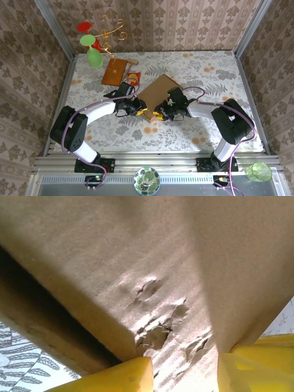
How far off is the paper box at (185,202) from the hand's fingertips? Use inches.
2.3 in
